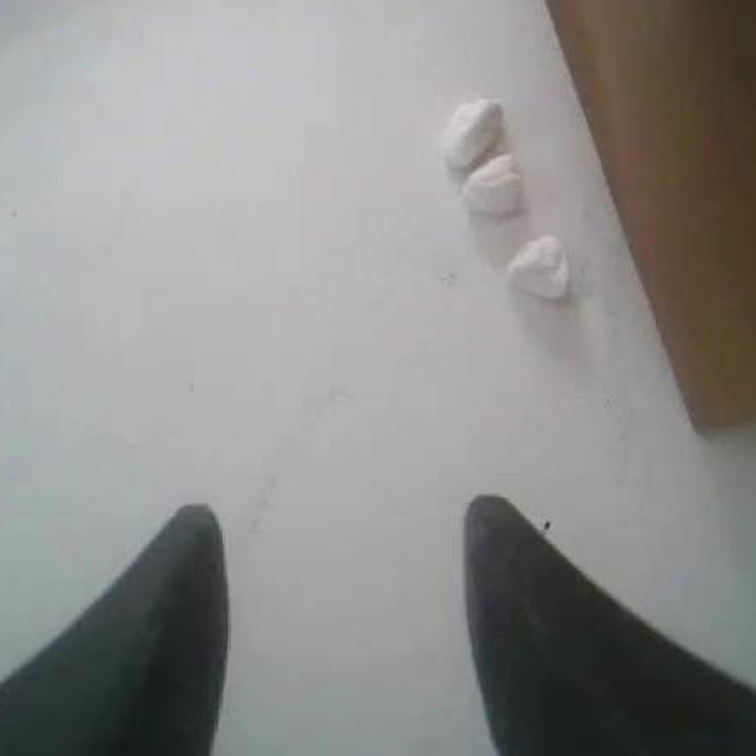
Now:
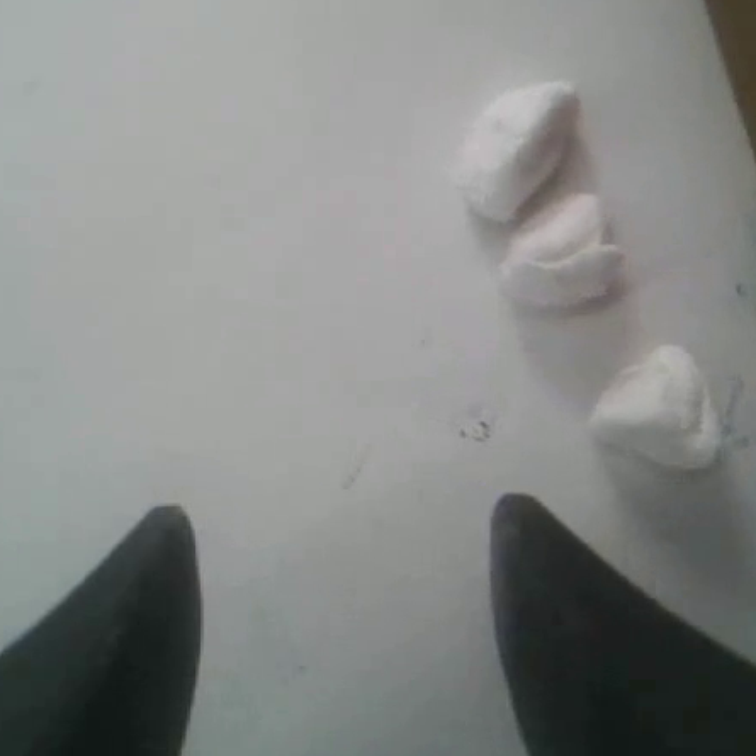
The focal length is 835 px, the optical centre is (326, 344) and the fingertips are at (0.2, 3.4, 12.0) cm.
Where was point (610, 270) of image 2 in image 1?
[518, 191]
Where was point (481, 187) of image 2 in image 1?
[453, 150]
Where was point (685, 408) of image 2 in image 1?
[552, 257]
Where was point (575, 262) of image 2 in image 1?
[499, 184]
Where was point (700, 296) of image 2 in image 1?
[565, 212]
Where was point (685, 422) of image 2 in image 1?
[551, 263]
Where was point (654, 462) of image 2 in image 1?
[537, 295]
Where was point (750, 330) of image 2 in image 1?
[591, 232]
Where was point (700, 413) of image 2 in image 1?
[560, 261]
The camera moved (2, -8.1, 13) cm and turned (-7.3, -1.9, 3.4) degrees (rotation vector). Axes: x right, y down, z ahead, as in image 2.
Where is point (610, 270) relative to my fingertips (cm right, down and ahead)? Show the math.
Same point in image 1: (518, 191)
Lens distortion: small
Without the rotation = (518, 191) rotated by (7.3, 1.9, -3.4) degrees = (541, 63)
Parallax in y = 63 − 270 = -207 px
Pixels from centre = 63 − 344 = -281 px
Depth = (focal length × move down − pixels from centre × move ahead) ÷ parallax = (835 × (-8.1) − (-281) × 13) ÷ (-207) = (-6763.5 − (-3653)) ÷ (-207) = -3110.5 ÷ (-207) = 15.0 cm
Right of the camera = (x − centre x) × depth ÷ focal length = (610 − 326) × 15.0 ÷ 835 = 5.1 cm
Down from the camera = (y − centre y) × depth ÷ focal length = (270 − 344) × 15.0 ÷ 835 = -1.3 cm
Offset = (right, down, depth) − fingertips = (5.1, -1.3, 15.0) − (0.2, 3.4, 12.0) = (4.9, -4.7, 3.0) cm
Between the fingers? no
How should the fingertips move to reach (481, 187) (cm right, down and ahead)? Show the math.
Same point in image 1: (453, 150)
Lens distortion: small
Without the rotation = (453, 150) rotated by (7.3, 1.9, -3.4) degrees = (472, 24)
Parallax in y = 24 − 187 = -163 px
Pixels from centre = 24 − 344 = -320 px
Depth = (focal length × move down − pixels from centre × move ahead) ÷ parallax = (835 × (-8.1) − (-320) × 13) ÷ (-163) = (-6763.5 − (-4160)) ÷ (-163) = -2603.5 ÷ (-163) = 16.0 cm
Right of the camera = (x − centre x) × depth ÷ focal length = (481 − 326) × 16.0 ÷ 835 = 3.0 cm
Down from the camera = (y − centre y) × depth ÷ focal length = (187 − 344) × 16.0 ÷ 835 = -3.0 cm
Offset = (right, down, depth) − fingertips = (3.0, -3.0, 16.0) − (0.2, 3.4, 12.0) = (2.8, -6.4, 4.0) cm
Between the fingers? no
